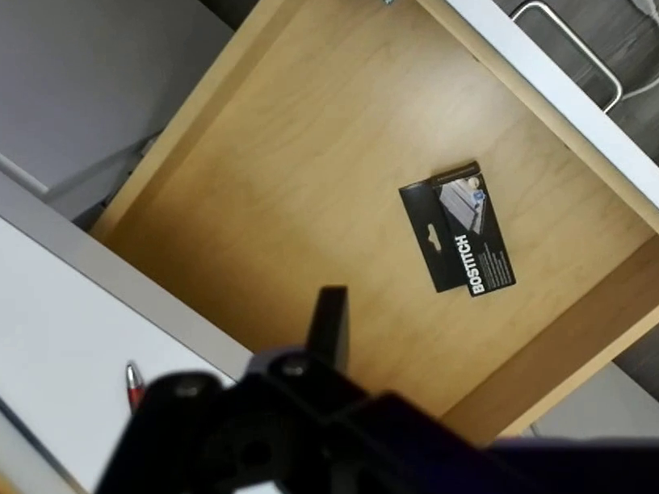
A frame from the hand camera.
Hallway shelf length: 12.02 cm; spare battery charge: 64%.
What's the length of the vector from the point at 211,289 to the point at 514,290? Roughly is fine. 0.29 metres
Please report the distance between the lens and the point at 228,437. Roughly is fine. 0.11 metres
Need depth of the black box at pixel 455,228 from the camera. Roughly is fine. 0.50 metres
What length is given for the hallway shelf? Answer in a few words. 12.02 cm
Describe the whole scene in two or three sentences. An open wooden drawer with a white front is seen from above, holding a small black Bostitch box. A dark gripper reaches in from the bottom of the view. A red and silver pen lies on a white surface to the left.
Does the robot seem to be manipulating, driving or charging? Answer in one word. Manipulating
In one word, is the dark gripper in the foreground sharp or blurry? Blurry
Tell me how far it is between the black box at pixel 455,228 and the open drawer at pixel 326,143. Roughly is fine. 0.13 metres
